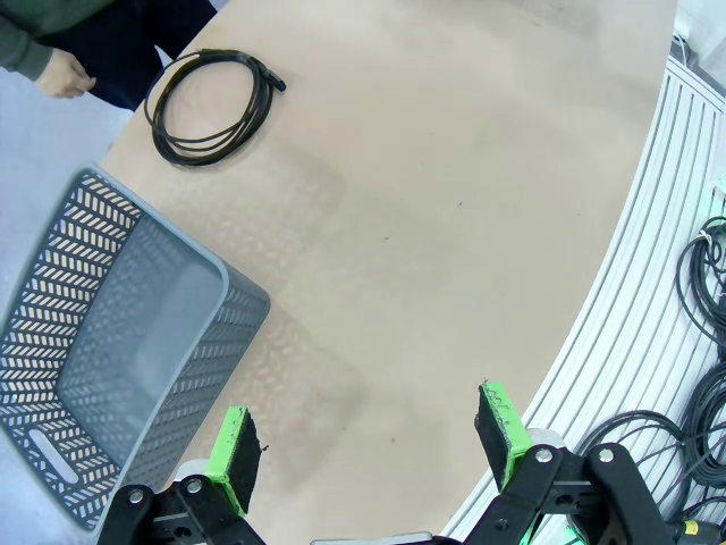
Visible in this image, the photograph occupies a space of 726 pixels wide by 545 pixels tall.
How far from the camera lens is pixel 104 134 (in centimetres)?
141.3

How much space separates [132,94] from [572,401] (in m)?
1.093

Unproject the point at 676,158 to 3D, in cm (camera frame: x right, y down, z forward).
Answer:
(51.1, -19.5, 49.0)

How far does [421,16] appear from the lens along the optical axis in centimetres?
45.2

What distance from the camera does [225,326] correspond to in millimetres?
323

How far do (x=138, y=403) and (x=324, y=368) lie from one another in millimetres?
225

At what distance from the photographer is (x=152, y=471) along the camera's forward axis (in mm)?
336

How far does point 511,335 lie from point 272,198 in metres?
0.283

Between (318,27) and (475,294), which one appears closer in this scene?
(475,294)

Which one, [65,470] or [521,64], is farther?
[521,64]

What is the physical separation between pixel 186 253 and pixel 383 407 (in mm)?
266

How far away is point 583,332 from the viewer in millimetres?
494

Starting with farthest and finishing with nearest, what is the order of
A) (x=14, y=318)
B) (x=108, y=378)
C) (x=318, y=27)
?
1. (x=318, y=27)
2. (x=108, y=378)
3. (x=14, y=318)

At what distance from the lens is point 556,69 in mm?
426

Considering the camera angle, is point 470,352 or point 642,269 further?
point 642,269

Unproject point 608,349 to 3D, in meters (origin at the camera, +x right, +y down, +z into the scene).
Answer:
(0.347, 0.093, 0.486)

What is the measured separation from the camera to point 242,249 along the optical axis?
421 millimetres

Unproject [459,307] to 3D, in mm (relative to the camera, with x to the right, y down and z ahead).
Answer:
(102, 25, 393)

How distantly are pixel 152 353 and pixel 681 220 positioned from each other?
0.749 metres

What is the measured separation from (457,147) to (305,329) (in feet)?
0.821

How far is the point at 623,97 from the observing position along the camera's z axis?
1.351 ft

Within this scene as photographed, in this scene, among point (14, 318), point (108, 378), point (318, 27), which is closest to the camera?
point (14, 318)

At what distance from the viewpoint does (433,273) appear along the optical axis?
400 millimetres
